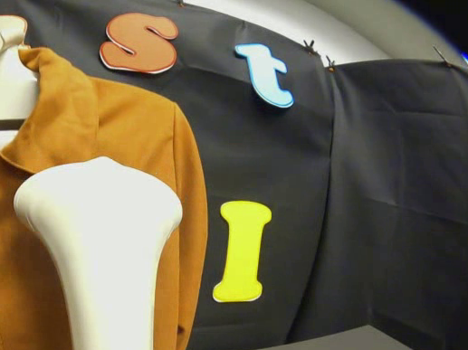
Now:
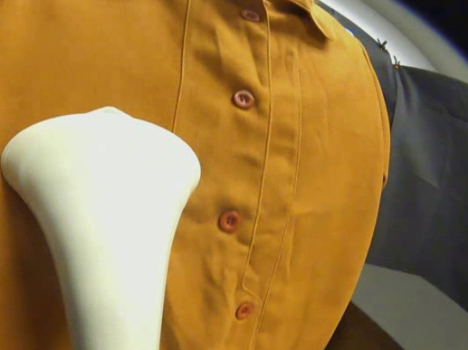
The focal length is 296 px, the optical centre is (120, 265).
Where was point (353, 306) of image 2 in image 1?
out of view
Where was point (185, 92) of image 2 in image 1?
out of view
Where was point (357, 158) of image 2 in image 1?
hidden
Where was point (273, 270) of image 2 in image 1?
out of view
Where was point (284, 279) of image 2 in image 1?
out of view
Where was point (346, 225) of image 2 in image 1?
out of view
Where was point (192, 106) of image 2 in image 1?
out of view
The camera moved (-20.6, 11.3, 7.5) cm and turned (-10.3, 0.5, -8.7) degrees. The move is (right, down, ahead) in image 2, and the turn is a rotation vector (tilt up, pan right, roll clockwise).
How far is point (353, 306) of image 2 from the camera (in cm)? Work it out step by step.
Match in image 1: out of view, so can't triangulate
Depth: about 22.7 cm
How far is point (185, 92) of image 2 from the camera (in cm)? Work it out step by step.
Match in image 1: out of view, so can't triangulate
Depth: about 14.2 cm
